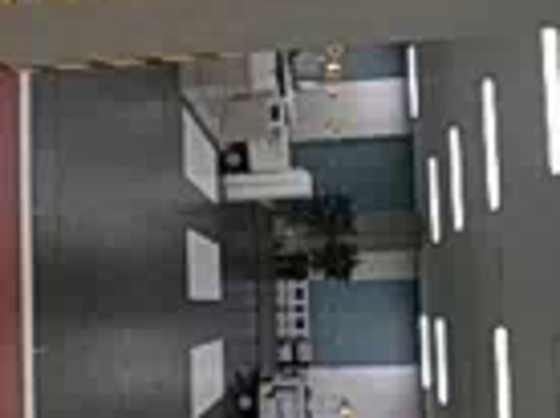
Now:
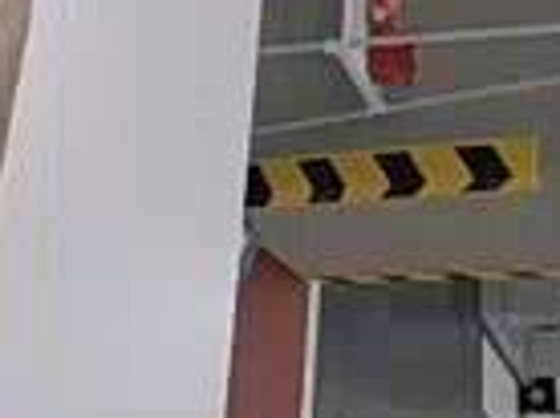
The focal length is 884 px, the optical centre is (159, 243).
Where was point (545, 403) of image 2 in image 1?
[240, 165]
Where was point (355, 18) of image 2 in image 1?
out of view
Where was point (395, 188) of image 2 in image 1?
out of view
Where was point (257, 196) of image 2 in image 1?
out of view
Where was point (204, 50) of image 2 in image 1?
out of view
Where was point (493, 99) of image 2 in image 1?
out of view
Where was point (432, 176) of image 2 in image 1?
out of view
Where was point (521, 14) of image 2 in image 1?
out of view
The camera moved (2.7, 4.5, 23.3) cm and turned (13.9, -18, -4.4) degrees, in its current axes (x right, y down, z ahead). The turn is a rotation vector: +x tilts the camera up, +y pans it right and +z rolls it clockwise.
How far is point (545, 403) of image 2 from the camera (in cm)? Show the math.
In image 1: (240, 165)
Lens distortion: small
Corrected for the turn = (240, 165) rotated by (-13.9, 18, 4.4) degrees = (540, 404)
Shift in x = 540 - 545 = -5 px, too small to triangulate
Estimated depth: about 839.6 cm
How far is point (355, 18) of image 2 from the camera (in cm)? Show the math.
In image 1: out of view, so can't triangulate
Estimated depth: about 185.5 cm
